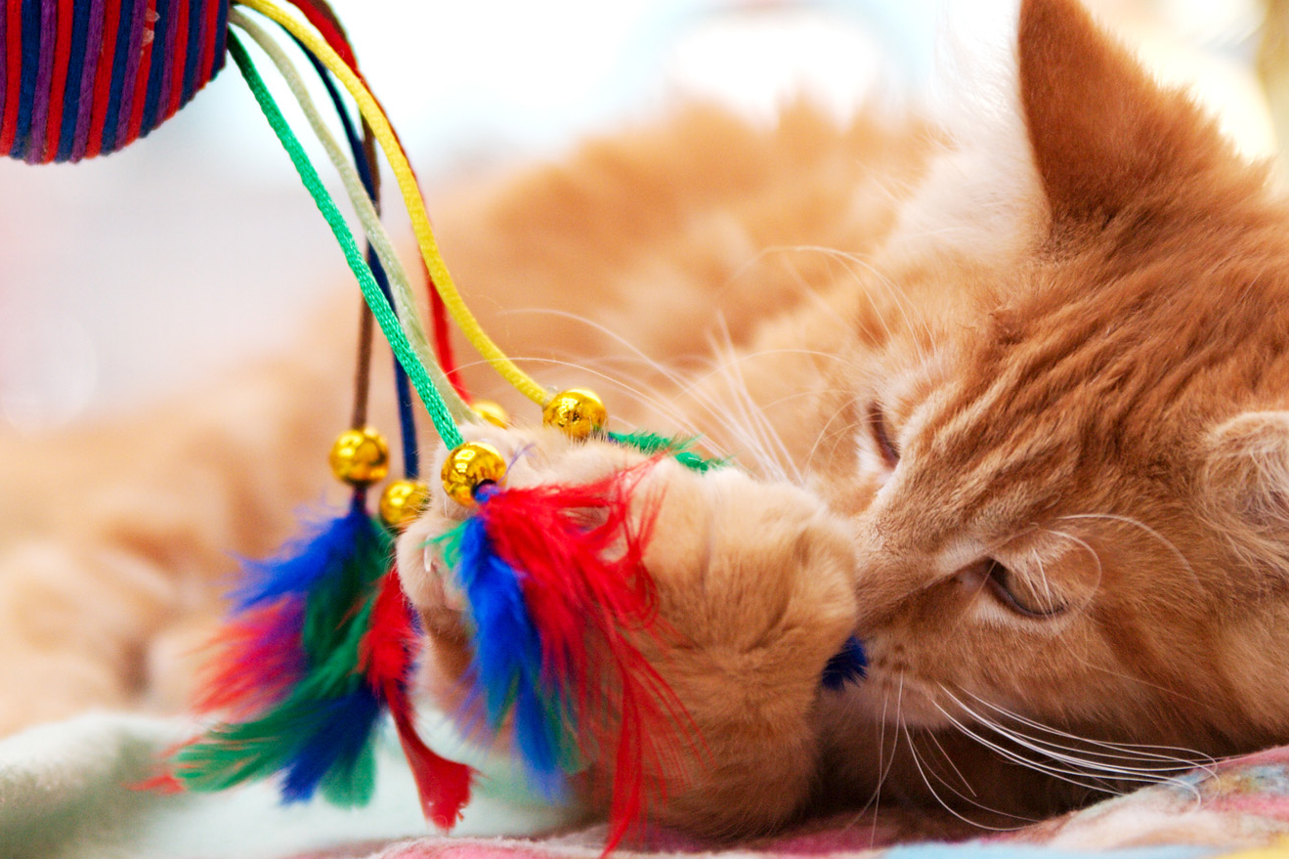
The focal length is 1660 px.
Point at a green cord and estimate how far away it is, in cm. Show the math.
Location: (347, 251)
Opposite edges: (227, 33), (455, 447)
Span in pixels = sqrt((455 - 227)**2 + (447 - 33)**2) = 473 px
Actual span ~ 6.5 cm
Depth = focal length * actual span / span in pixels = 1660 * 6.5 / 473 = 22.8 cm
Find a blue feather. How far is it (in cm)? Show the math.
Location: (510, 659)
Opposite edges: (469, 520), (551, 794)
Span in pixels = sqrt((551 - 469)**2 + (794 - 520)**2) = 286 px
Actual span ~ 3.6 cm
Depth = focal length * actual span / span in pixels = 1660 * 3.6 / 286 = 20.9 cm
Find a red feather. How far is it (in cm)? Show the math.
Location: (595, 622)
Opposite edges: (557, 488), (640, 810)
Span in pixels = sqrt((640 - 557)**2 + (810 - 488)**2) = 333 px
Actual span ~ 4.3 cm
Depth = focal length * actual span / span in pixels = 1660 * 4.3 / 333 = 21.4 cm
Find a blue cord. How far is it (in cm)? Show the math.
Location: (375, 266)
Opposite edges: (292, 37), (416, 480)
Span in pixels = sqrt((416 - 292)**2 + (480 - 37)**2) = 460 px
Actual span ~ 7.1 cm
Depth = focal length * actual span / span in pixels = 1660 * 7.1 / 460 = 25.6 cm
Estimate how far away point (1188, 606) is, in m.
0.256
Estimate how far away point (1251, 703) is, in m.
0.258
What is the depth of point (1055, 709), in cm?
25.9
